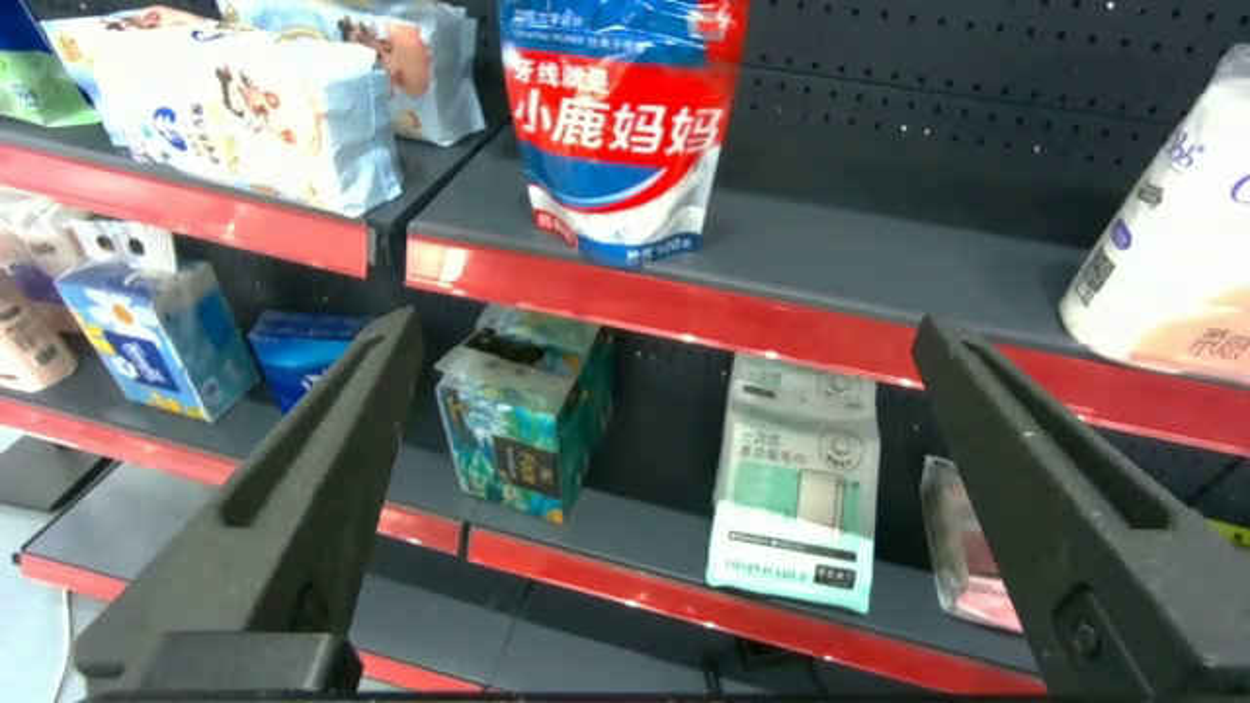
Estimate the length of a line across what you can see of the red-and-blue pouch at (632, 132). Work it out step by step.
Real size ≈ 13.3 cm
Edges: (516, 132), (725, 132)
Apparent size = 725 − 516 = 209 px
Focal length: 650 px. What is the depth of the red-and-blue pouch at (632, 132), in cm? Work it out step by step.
Depth = focal length × real size / apparent size = 650 × 13.3 / 209 = 41.4 cm
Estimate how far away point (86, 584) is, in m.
1.067
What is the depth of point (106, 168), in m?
0.510
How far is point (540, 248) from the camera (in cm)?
44.9
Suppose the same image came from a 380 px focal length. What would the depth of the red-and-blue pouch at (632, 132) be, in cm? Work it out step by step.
Depth = focal length × real size / apparent size = 380 × 13.3 / 209 = 24.2 cm
